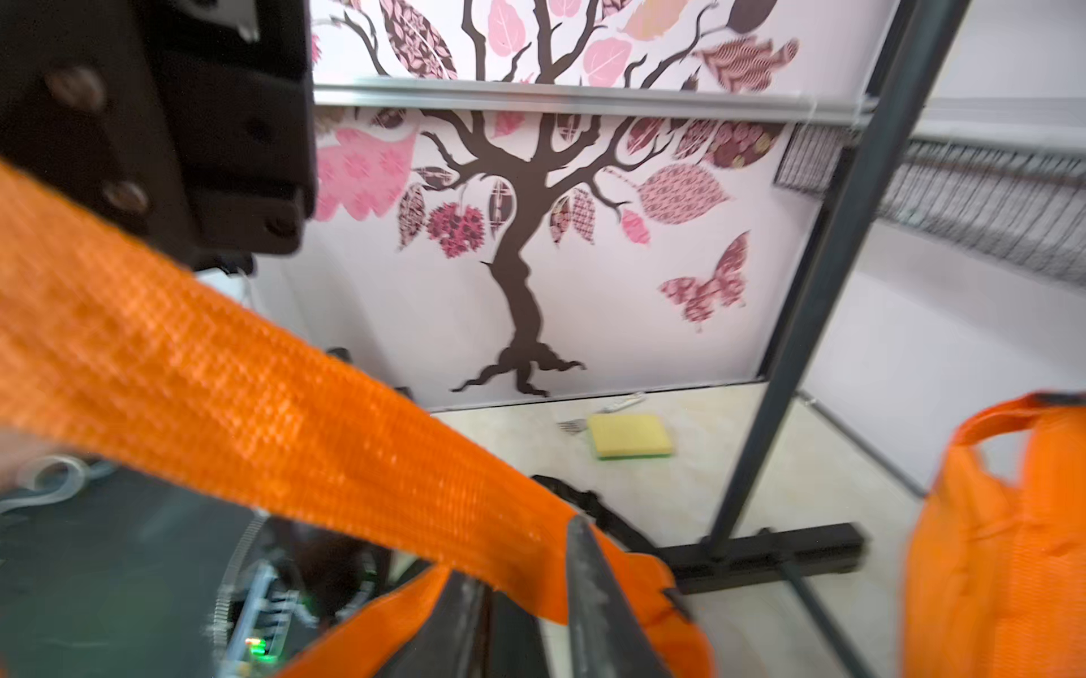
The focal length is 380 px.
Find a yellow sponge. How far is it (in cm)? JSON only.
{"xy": [628, 436], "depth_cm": 58.1}
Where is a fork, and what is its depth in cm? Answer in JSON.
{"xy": [574, 425], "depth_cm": 61.8}
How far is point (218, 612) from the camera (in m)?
0.369
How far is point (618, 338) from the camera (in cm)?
71.4
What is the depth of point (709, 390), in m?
0.717
